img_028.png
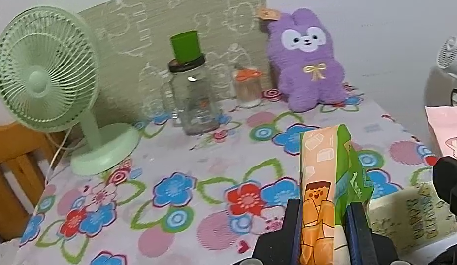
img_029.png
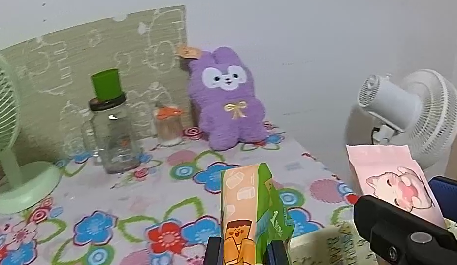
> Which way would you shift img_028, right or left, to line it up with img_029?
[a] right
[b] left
[b] left
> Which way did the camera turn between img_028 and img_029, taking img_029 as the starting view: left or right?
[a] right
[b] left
[b] left
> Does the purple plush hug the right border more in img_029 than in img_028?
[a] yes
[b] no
[b] no
